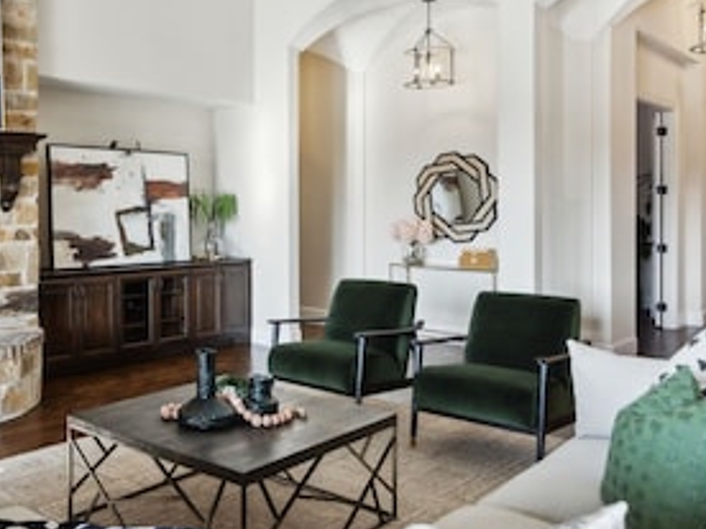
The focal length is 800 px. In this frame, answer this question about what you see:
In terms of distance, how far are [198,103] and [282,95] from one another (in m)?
0.75

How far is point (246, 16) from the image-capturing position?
6.77m

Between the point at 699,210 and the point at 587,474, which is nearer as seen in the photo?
the point at 587,474

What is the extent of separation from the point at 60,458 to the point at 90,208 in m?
2.68

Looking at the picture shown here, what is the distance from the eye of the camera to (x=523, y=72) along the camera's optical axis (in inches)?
222

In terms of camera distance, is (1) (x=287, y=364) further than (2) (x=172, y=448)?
Yes

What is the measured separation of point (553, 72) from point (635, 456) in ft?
14.5

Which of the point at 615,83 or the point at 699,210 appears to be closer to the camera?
the point at 615,83

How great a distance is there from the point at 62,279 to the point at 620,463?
4294mm

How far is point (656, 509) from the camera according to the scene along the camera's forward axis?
6.89ft

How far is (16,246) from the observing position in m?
4.86

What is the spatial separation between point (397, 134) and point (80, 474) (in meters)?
4.94

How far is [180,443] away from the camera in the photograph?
2671 mm

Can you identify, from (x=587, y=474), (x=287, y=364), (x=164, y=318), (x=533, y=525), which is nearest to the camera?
(x=533, y=525)

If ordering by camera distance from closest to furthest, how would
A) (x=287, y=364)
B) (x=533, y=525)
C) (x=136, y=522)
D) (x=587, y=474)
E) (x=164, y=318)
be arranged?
1. (x=533, y=525)
2. (x=587, y=474)
3. (x=136, y=522)
4. (x=287, y=364)
5. (x=164, y=318)

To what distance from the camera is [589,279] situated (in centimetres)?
689

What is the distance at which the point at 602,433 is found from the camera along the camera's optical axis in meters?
2.93

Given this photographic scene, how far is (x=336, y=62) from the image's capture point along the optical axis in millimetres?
7897

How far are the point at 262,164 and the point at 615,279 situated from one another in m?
3.00

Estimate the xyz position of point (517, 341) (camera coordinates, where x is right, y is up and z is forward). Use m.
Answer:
(0.79, -0.37, 4.27)

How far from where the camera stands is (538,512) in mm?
2319

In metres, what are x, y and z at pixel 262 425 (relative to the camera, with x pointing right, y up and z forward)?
(-0.34, -0.57, 2.88)

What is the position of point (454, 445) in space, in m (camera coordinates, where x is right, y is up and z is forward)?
(0.48, -0.91, 4.30)
